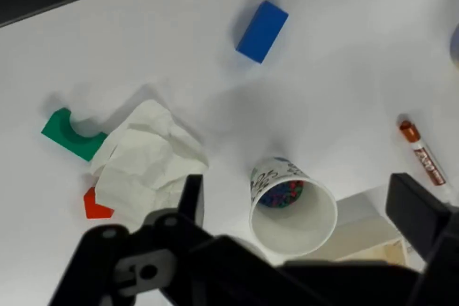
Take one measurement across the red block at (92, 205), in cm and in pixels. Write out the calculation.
Actual span ≈ 3.7 cm
Opposite edges: (84, 195), (104, 219)
Apparent span = √((104 − 84)² + (219 − 195)²) = 31 px
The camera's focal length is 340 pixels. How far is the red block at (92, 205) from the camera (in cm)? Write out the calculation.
Depth = focal length × actual span ÷ apparent span = 340 × 3.7 ÷ 31 = 40.6 cm
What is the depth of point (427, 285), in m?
0.077
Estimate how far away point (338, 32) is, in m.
0.405
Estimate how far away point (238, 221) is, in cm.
46.3
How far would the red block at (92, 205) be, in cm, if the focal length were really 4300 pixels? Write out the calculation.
Depth = focal length × actual span ÷ apparent span = 4300 × 3.7 ÷ 31 = 513.2 cm
